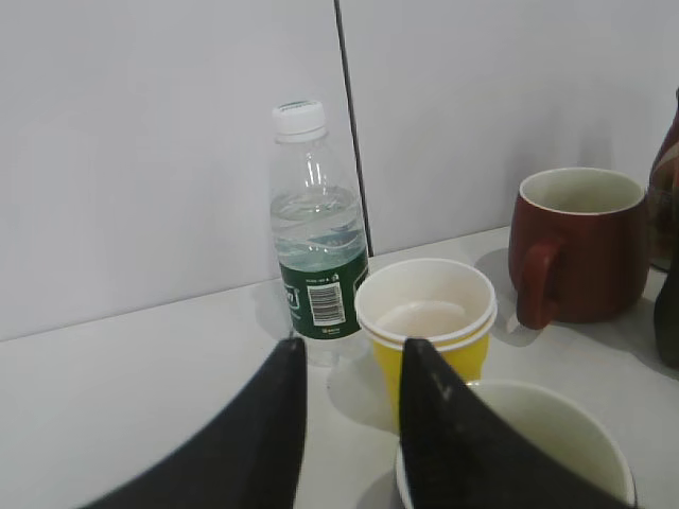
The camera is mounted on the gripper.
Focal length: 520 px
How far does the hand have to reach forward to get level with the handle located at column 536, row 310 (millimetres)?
189
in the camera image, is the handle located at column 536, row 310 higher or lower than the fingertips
Higher
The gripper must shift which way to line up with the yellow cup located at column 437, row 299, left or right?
right
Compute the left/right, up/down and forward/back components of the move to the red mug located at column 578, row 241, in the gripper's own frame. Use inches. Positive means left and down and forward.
[-5.7, 1.7, 8.0]
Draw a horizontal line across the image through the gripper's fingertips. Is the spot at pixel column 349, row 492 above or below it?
Below
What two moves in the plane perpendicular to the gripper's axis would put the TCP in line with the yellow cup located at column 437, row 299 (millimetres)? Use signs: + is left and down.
[-53, 68]
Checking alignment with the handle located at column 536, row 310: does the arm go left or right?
right
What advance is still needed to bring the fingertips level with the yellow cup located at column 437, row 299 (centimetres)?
17.1
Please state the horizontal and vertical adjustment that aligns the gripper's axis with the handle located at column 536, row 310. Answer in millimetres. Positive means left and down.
[-118, 84]
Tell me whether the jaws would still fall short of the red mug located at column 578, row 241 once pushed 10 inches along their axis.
No
